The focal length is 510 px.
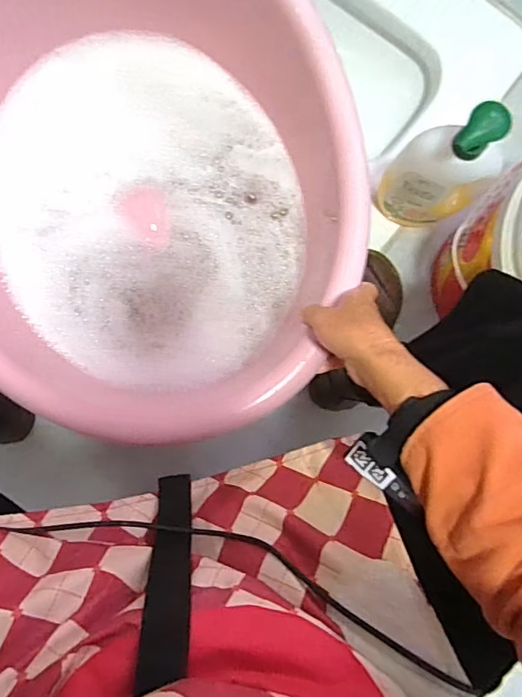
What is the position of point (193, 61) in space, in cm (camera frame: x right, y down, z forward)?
(-8.4, -34.7, 61.8)

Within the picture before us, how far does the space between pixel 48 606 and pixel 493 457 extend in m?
0.315

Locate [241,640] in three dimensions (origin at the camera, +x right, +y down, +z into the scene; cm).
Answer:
(-1.3, 18.7, 32.3)

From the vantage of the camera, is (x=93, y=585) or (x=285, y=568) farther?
(x=285, y=568)

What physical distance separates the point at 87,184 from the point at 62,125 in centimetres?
7.7

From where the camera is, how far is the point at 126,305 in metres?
0.618

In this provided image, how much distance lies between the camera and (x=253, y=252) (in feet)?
2.069

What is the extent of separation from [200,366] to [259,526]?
22.8 centimetres

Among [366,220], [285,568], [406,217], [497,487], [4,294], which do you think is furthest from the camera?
[406,217]

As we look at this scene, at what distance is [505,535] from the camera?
304 millimetres

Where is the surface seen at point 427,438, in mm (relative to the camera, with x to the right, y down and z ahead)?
(108, 60, 343)

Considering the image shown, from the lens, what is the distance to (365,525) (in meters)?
0.407

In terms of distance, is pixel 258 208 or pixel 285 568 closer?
pixel 285 568

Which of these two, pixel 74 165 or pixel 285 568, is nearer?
pixel 285 568

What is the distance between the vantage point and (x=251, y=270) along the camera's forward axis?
629 mm

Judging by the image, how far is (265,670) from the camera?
312 mm

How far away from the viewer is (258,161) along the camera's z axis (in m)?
0.636

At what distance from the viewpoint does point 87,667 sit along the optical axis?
31.1 cm

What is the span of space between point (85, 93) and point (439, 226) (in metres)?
0.534

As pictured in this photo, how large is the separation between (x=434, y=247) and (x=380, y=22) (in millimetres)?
378

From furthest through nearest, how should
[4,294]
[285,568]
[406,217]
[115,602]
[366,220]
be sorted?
[406,217]
[4,294]
[366,220]
[285,568]
[115,602]

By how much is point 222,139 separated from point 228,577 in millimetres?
500

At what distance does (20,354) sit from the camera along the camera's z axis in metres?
0.537
